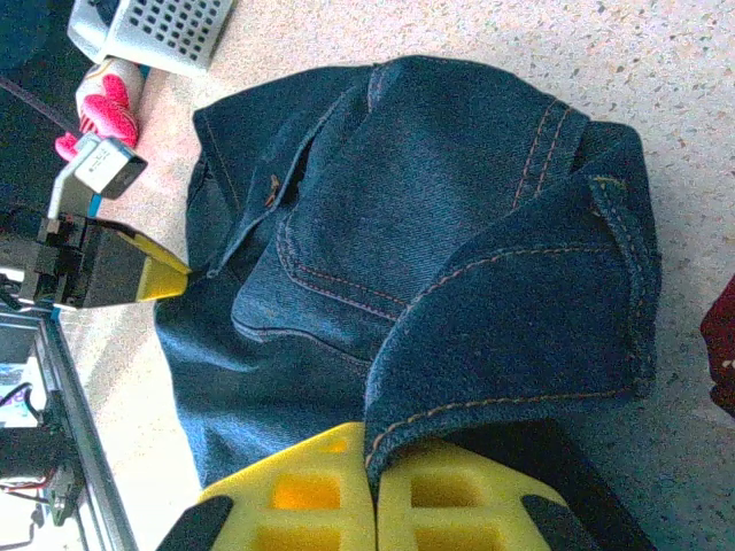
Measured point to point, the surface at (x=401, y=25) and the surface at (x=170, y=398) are 37 cm apart.
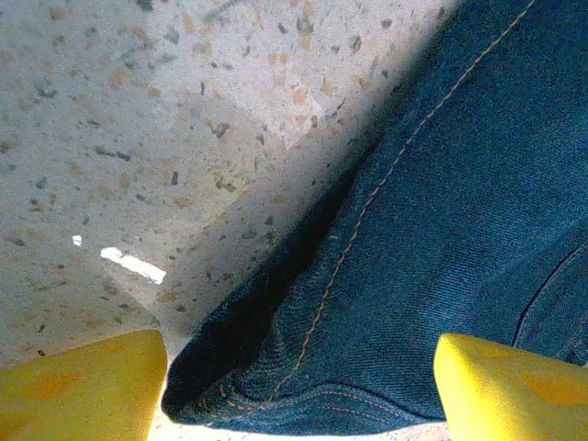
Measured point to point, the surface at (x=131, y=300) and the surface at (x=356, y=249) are 6 cm apart.
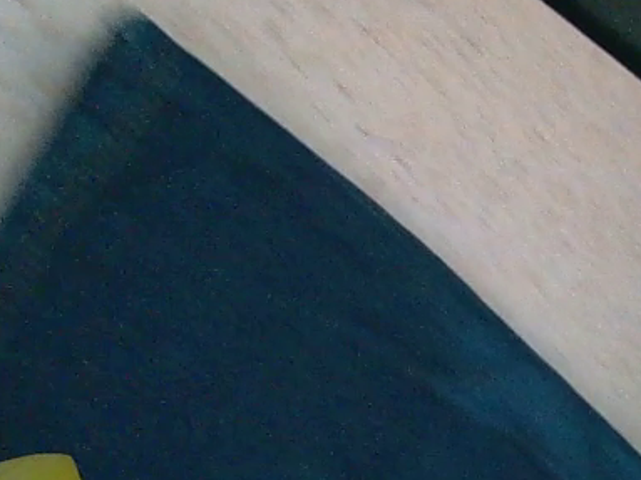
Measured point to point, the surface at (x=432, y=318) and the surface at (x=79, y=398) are 14 cm apart.
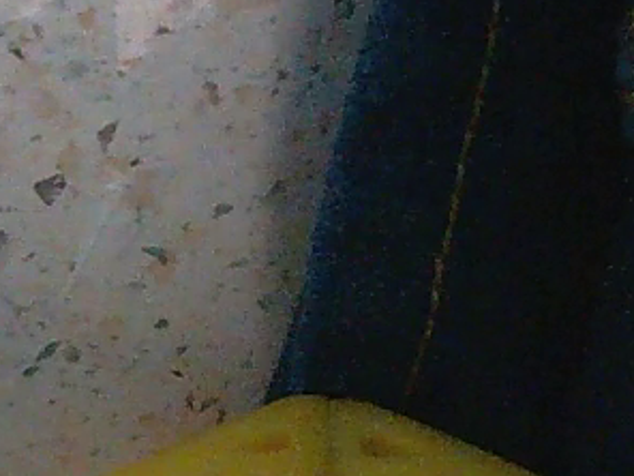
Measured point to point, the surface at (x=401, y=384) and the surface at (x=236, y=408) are 2 cm apart.
